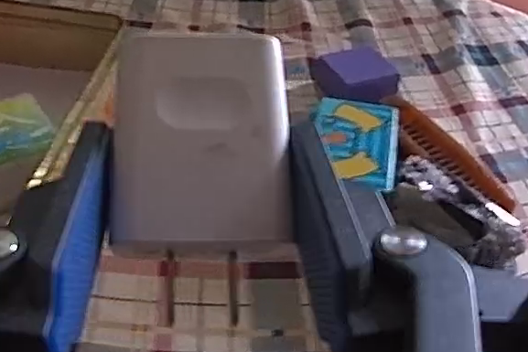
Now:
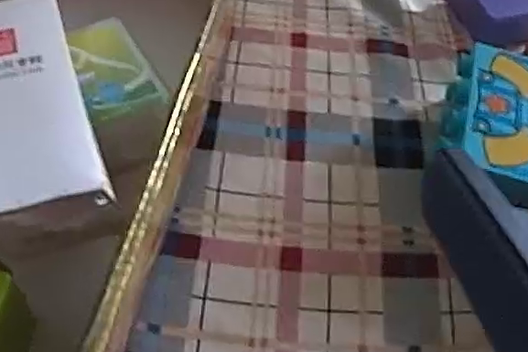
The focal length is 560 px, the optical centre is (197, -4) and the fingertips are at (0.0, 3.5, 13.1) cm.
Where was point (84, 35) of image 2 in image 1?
[3, 104]
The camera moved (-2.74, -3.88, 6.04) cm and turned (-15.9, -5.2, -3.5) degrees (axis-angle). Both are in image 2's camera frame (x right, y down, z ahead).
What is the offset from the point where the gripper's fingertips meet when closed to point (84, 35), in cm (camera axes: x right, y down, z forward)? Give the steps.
In image 1: (3, 104)
Lens distortion: too large to triangulate
Depth by eye ~ 19.7 cm
Right of the camera = (x - centre x) * depth / focal length = (84 - 197) * 19.7 / 560 = -4.0 cm
Down from the camera = (y - centre y) * depth / focal length = (35 - (-4)) * 19.7 / 560 = 1.4 cm
Offset = (right, down, depth) - fingertips = (-4.0, 1.4, 19.7) - (0.0, 3.5, 13.1) = (-4.0, -2.1, 6.6) cm
Between the fingers? no
